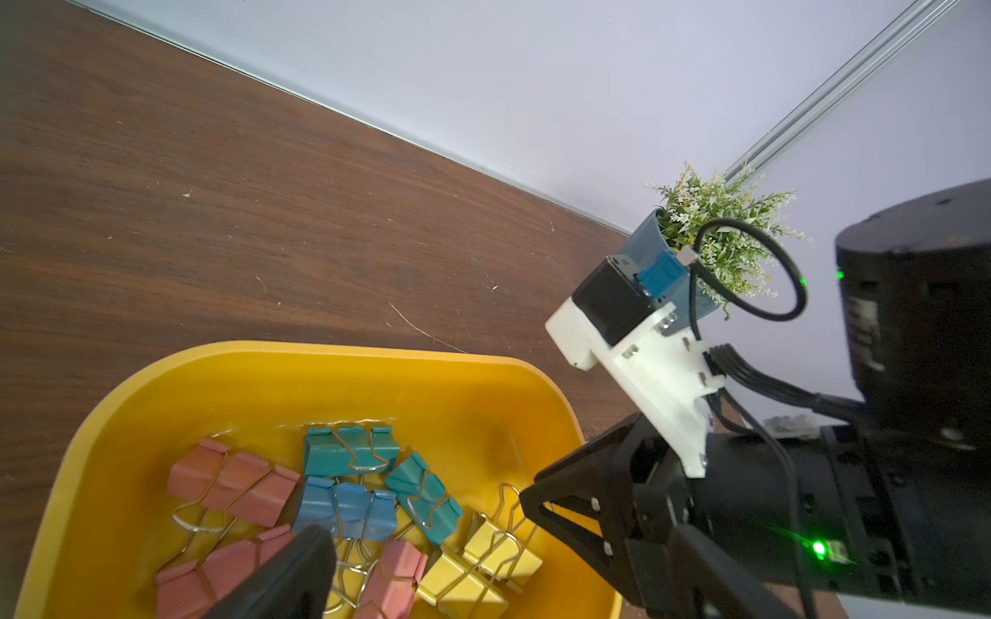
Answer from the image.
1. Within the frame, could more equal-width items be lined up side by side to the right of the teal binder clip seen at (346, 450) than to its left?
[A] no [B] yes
[B]
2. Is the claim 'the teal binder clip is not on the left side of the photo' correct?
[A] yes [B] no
[B]
